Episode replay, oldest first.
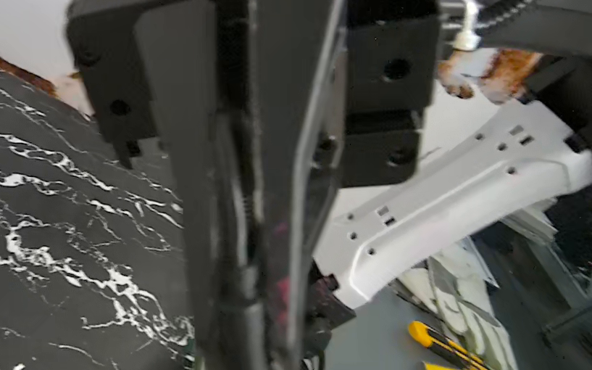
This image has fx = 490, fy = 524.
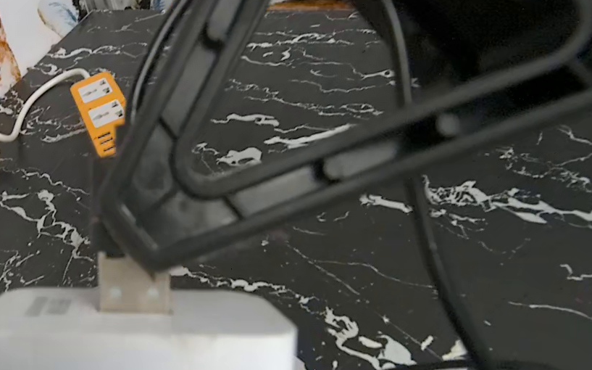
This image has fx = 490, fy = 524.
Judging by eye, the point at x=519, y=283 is 358 millimeters from the camera.
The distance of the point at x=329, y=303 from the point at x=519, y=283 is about 111 millimeters.
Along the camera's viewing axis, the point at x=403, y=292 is 353 millimeters out.
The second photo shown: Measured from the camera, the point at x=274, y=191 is 76 millimeters away.
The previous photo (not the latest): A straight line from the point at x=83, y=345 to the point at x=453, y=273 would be 727 millimeters long.
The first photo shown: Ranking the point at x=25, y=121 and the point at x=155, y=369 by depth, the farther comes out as the point at x=25, y=121.
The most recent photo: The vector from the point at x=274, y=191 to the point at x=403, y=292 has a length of 292 millimeters.
